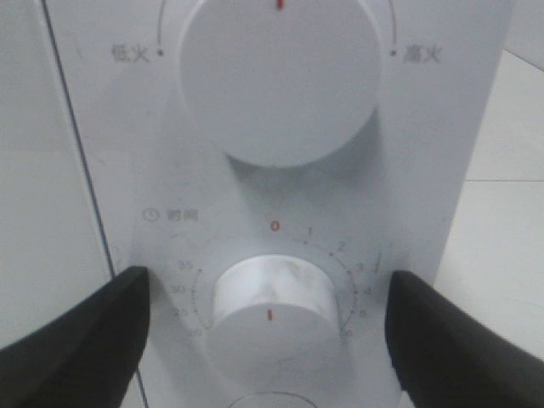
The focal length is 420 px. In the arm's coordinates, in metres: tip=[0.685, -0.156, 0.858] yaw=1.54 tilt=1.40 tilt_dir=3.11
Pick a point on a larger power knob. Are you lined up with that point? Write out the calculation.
Larger power knob: pixel (280, 76)
Going straight down, the gripper lands at: (273, 299)
Offset right in the image ≈ -0.001 m
Offset up in the image ≈ -0.013 m, after correcting for the viewing angle (in raw pixels, the point is above the landing spot)
Image right, in the arm's axes = (cos(yaw), sin(yaw)) = (cos(1.54), sin(1.54)) = (0.031, 1.000)
Image up, in the arm's axes = (-sin(yaw), cos(yaw)) = (-1.000, 0.031)
Move = offset right × image right + offset up × image up = -0.001 × (0.031, 1.000) + (-0.013) × (-1.000, 0.031) = (0.013, -0.001) m
New position = tip + move = (0.685, -0.156) + (0.013, -0.001) = (0.698, -0.157) m
Length of the move = √(0.013² + (-0.001)²) = 0.013 m
Lined up (within 0.02 m)? 0.013 < 0.02, so yes
